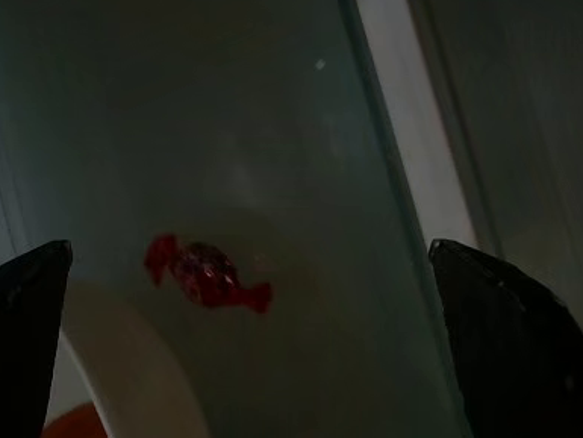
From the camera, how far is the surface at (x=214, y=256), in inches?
9.1

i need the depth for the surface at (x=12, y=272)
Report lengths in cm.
9.0

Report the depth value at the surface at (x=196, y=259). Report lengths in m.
0.236

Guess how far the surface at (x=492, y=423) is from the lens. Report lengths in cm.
8.9

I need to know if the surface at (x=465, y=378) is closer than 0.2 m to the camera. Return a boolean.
True

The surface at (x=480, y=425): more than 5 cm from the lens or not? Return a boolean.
True

